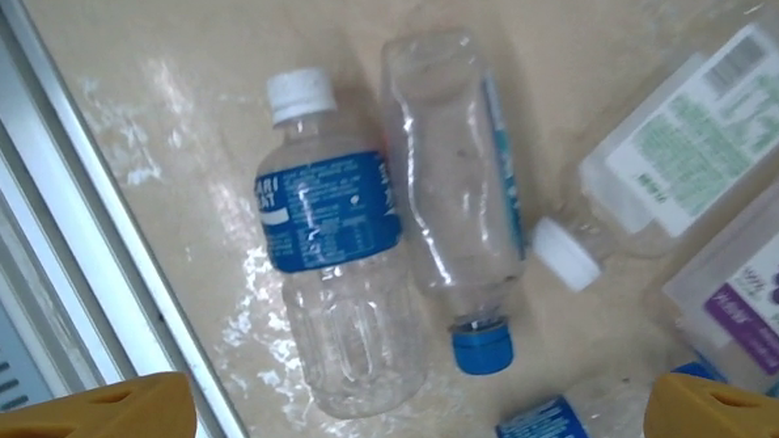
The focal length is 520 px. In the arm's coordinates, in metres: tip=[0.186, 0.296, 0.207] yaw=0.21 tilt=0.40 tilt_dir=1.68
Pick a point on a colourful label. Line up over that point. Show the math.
Colourful label: at (327, 213)
Going straight down, the gripper lands at: (407, 259)
Offset right in the picture ≈ -0.035 m
Offset up in the picture ≈ 0.024 m
Picture right, in the arm's axes = (cos(yaw), sin(yaw)) = (cos(0.21), sin(0.21)) = (0.978, 0.208)
Picture up, in the arm's axes = (-sin(yaw), cos(yaw)) = (-0.208, 0.978)
Move = offset right · picture right + offset up · picture up = -0.035 · (0.978, 0.208) + 0.024 · (-0.208, 0.978) = (-0.039, 0.016) m
Target = tip + move = (0.186, 0.296) + (-0.039, 0.016) = (0.147, 0.312) m
Length of the move = √((-0.039)² + 0.016²) = 0.042 m
Already lined up (within 0.02 m)? 0.042 ≥ 0.02, so no
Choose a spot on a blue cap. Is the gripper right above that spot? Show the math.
Blue cap: at (485, 352)
Going straight down, the gripper lands at: (407, 259)
Offset right in the picture ≈ 0.037 m
Offset up in the picture ≈ -0.045 m
Picture right, in the arm's axes = (cos(yaw), sin(yaw)) = (cos(0.21), sin(0.21)) = (0.978, 0.208)
Picture up, in the arm's axes = (-sin(yaw), cos(yaw)) = (-0.208, 0.978)
Move = offset right · picture right + offset up · picture up = 0.037 · (0.978, 0.208) + (-0.045) · (-0.208, 0.978) = (0.046, -0.036) m
Target = tip + move = (0.186, 0.296) + (0.046, -0.036) = (0.232, 0.260) m
Length of the move = √(0.046² + (-0.036)²) = 0.058 m
Lined up (within 0.02 m)? 0.058 ≥ 0.02, so no
